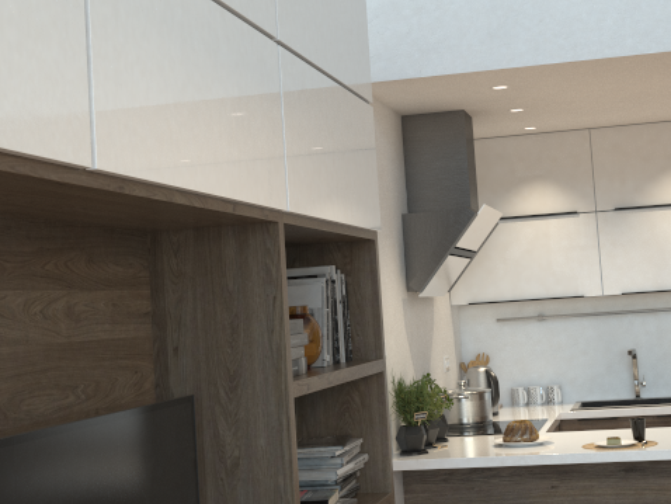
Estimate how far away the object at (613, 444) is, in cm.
501.4
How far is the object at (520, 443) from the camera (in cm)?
530.1
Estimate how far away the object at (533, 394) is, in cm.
723.7
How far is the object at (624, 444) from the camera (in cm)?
504.8
